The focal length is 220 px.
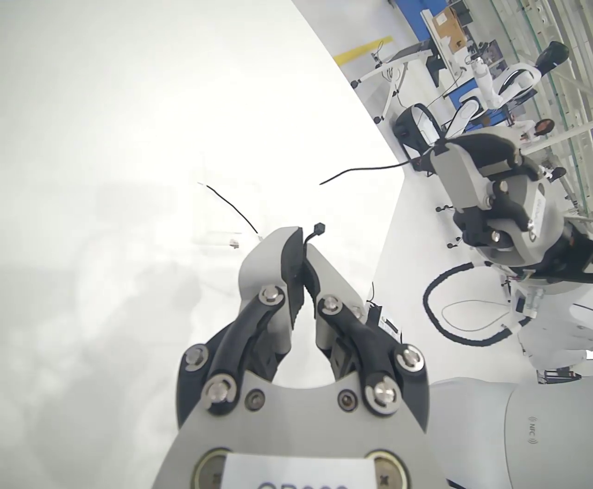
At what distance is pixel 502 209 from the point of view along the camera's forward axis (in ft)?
0.458

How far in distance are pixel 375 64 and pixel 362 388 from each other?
136.92 inches

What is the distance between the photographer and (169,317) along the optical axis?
206 millimetres

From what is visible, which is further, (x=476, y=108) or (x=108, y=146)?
(x=476, y=108)

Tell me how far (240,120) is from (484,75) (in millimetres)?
2316

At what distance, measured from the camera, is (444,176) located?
150 mm

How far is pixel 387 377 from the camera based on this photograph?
62 millimetres

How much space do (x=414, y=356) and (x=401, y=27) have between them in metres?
5.426

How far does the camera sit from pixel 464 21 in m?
2.264

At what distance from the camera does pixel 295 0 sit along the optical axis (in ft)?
6.053

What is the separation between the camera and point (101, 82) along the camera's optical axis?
21.1 cm

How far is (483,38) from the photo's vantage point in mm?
3407

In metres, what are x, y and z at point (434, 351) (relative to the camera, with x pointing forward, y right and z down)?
(1.930, 1.182, 0.957)

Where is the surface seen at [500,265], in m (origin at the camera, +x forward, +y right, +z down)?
(0.175, 0.163, 0.017)

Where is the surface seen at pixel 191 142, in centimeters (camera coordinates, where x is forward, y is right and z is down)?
(26.1, -13.3, -12.3)

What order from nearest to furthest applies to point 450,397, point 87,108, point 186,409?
point 186,409 → point 87,108 → point 450,397

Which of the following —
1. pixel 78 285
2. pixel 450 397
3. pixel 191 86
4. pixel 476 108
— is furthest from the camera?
pixel 476 108

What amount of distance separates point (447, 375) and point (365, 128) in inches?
94.97

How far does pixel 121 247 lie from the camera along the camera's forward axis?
0.638 feet

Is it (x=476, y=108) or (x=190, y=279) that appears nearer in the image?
(x=190, y=279)

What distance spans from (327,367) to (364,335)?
0.911ft

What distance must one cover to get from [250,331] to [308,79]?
1.776ft

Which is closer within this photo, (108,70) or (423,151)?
(108,70)
